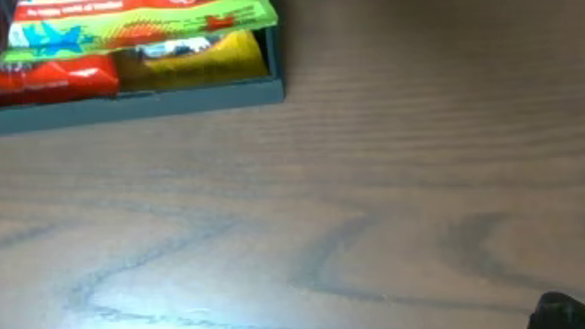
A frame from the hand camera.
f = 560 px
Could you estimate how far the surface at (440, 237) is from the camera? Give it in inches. around 13.4 inches
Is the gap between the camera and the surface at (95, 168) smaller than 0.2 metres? no
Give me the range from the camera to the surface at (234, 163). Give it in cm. around 34.0 centimetres
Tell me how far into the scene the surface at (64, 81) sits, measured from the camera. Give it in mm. around 281 millimetres
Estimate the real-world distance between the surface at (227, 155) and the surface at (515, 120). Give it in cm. around 17.5 centimetres
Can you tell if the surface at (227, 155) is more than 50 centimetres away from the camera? no
